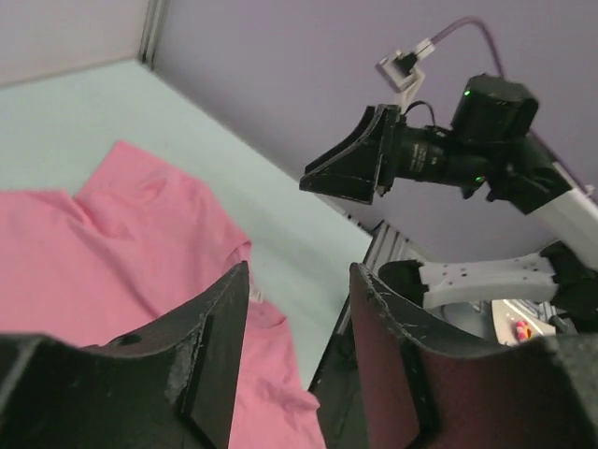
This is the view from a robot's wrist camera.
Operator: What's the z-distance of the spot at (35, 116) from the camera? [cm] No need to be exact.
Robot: 61 cm
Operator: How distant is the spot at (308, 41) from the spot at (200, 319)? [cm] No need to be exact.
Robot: 76 cm
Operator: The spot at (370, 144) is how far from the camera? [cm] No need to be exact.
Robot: 37 cm
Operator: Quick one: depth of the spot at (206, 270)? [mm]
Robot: 561 mm
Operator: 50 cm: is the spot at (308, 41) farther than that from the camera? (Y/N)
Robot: Y
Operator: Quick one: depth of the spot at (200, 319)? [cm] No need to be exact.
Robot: 9 cm
